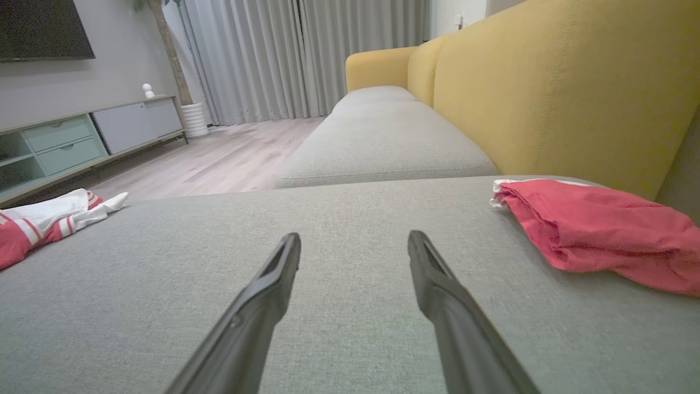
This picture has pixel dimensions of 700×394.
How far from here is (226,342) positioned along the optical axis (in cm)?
6.2

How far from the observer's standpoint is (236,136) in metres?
2.936

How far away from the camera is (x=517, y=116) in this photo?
0.575 metres

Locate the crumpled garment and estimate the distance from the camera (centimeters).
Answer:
[49,218], 38.0 centimeters

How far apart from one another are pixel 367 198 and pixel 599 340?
0.283 m

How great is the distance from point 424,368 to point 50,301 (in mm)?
366

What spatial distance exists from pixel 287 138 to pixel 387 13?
75.50 inches

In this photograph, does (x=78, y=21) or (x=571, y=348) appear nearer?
(x=571, y=348)

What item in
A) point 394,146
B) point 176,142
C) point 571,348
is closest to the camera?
point 571,348

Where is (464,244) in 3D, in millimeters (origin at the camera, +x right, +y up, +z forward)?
(116, -27, 275)

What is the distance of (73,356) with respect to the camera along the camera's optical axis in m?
0.204

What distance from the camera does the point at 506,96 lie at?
2.053ft

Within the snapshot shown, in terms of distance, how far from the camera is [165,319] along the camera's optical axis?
226 mm

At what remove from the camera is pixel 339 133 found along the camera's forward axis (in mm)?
851

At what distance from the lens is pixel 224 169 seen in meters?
1.887

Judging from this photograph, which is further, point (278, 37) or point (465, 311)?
point (278, 37)

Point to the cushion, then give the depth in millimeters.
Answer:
[328,218], 342 millimeters

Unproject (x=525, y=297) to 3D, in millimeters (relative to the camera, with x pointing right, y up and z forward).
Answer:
(141, -64, 214)

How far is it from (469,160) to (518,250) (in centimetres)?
41.5
